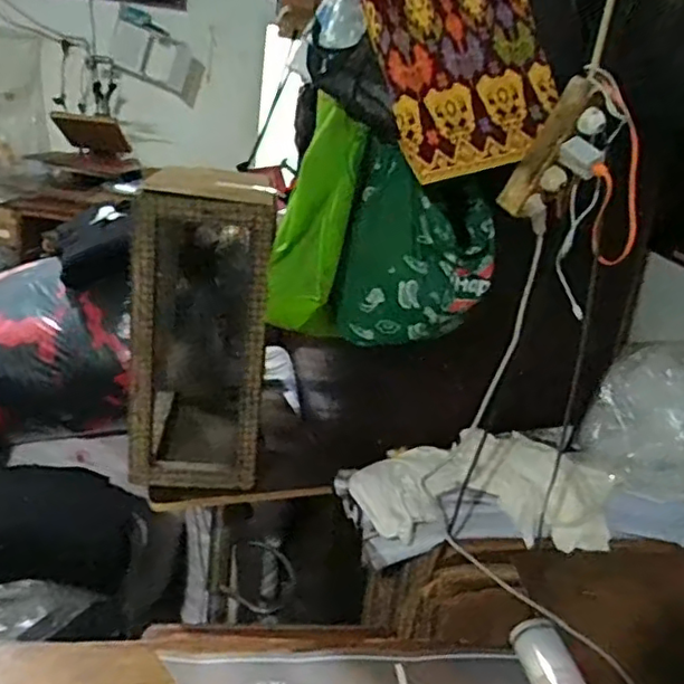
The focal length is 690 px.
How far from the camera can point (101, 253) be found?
167.9 cm

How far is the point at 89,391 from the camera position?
1.816 m

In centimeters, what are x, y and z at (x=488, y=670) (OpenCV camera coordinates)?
(21.7, 48.5, 101.3)

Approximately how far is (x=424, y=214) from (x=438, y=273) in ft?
0.327

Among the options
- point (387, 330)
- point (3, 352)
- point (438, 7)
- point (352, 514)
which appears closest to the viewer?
point (438, 7)

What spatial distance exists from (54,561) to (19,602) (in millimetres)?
245

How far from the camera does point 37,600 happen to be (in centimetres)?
138.7

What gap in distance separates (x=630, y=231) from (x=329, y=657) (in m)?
0.735

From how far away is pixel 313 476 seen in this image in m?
1.682

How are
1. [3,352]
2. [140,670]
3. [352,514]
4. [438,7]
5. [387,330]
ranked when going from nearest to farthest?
[140,670] → [438,7] → [387,330] → [352,514] → [3,352]

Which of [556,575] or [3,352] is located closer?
[556,575]

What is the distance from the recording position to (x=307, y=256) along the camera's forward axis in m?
1.114

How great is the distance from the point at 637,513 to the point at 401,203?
77.6 centimetres

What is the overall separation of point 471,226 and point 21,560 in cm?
127.4

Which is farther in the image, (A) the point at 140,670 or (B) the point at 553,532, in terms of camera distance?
(B) the point at 553,532

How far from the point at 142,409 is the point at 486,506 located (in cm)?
67.6

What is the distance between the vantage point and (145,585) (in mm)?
2095

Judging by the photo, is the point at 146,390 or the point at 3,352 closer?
the point at 146,390

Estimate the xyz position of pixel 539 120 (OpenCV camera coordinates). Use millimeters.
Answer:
(298, -335, 1036)

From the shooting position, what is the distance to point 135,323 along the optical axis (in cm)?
120.3

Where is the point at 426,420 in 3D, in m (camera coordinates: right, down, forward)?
(0.180, 0.168, 1.460)

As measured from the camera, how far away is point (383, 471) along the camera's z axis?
1.309 m

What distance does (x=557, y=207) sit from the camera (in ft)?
3.307
